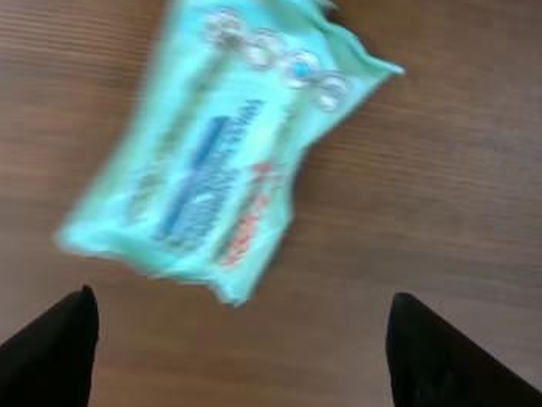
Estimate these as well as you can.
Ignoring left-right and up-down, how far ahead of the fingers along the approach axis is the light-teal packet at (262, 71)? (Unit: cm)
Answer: 9.6 cm
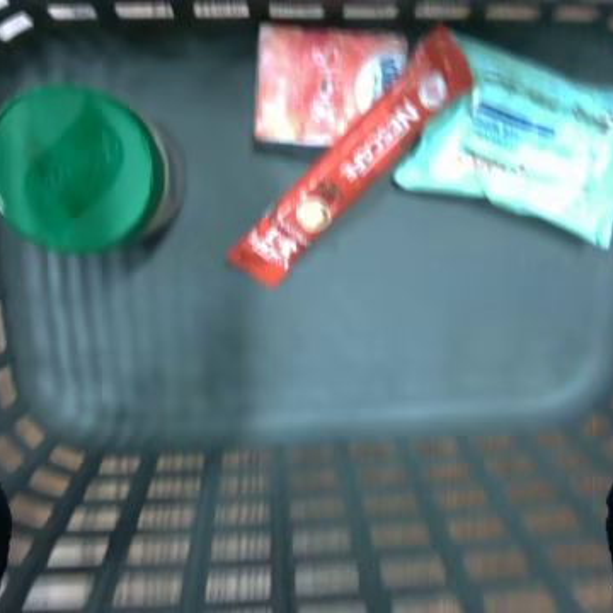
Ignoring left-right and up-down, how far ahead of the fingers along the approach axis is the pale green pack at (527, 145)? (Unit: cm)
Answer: 22.3 cm
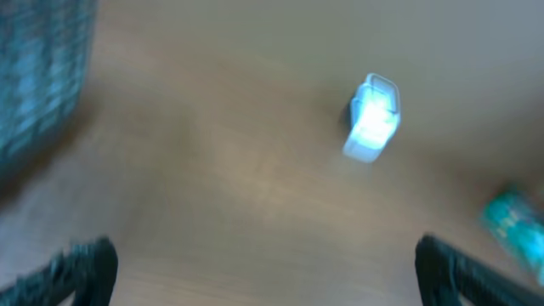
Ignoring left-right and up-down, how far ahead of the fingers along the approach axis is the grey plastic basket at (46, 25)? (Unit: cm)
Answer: 16.7 cm
